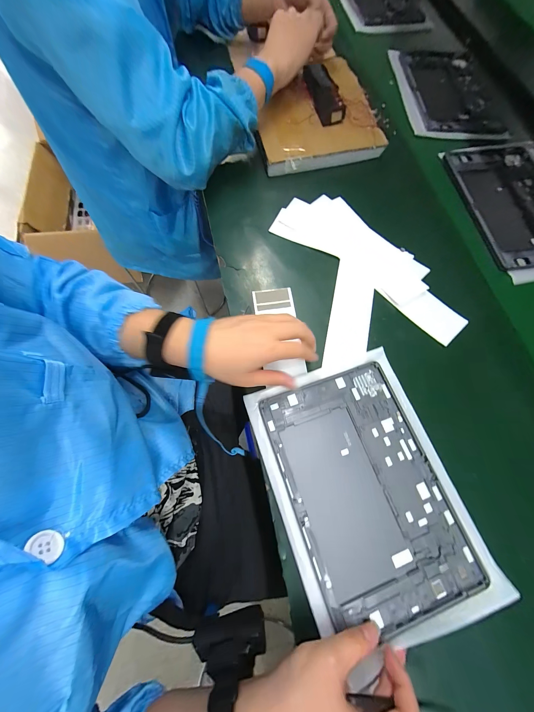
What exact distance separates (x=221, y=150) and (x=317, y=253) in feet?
0.721

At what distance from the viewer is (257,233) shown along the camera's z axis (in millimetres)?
396

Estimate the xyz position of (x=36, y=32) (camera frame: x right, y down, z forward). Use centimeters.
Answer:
(-25.8, -36.2, 27.1)

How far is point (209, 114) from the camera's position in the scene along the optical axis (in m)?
0.327

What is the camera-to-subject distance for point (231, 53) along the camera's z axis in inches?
22.33

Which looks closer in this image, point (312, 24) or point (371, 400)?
point (371, 400)

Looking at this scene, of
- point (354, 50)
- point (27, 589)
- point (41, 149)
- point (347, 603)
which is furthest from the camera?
point (41, 149)

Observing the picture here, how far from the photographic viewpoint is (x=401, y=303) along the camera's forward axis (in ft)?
1.165

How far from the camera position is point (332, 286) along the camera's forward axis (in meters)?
0.365

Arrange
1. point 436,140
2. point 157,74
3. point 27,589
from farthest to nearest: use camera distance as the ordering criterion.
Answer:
1. point 436,140
2. point 157,74
3. point 27,589

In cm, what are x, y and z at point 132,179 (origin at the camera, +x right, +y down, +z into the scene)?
(-26.5, -34.7, 47.5)

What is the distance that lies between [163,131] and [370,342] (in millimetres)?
389

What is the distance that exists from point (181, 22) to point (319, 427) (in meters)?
0.911

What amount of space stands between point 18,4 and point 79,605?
1.807 ft

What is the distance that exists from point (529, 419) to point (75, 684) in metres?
0.523

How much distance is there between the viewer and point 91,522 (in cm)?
17.1

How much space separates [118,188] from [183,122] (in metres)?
0.274

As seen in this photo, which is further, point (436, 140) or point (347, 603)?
point (436, 140)

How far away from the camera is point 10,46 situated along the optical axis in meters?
0.324

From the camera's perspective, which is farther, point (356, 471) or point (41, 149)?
point (41, 149)

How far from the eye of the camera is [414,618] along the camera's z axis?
0.794 feet

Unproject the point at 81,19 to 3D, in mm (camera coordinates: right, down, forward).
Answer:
(-188, -340, 245)

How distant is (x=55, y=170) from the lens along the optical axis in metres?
1.160
